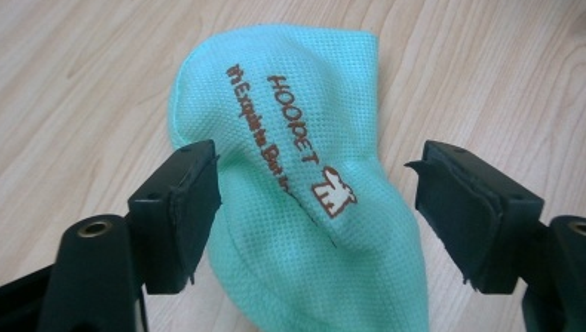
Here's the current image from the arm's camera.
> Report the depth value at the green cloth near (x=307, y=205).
Judging by eye, the green cloth near (x=307, y=205) is 5.4 inches from the camera.
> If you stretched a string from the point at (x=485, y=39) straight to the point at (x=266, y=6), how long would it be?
distance from the point at (x=485, y=39) to the point at (x=266, y=6) is roughly 5.7 inches
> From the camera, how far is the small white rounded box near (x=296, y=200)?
I'd need a view that shows the small white rounded box, and this one doesn't.
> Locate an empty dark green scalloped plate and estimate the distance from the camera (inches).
This image doesn't seem to have an empty dark green scalloped plate in it.
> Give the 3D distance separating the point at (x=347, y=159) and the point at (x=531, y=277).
In the real scene, the point at (x=347, y=159) and the point at (x=531, y=277) are separated by 3.9 inches, point to point.
